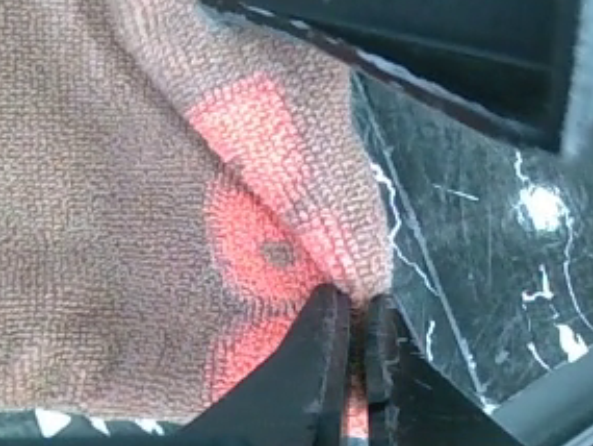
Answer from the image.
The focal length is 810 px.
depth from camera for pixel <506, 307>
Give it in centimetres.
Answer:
~23.4 cm
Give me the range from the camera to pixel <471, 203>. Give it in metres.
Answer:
~0.224 m
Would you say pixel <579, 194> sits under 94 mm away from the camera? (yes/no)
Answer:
No
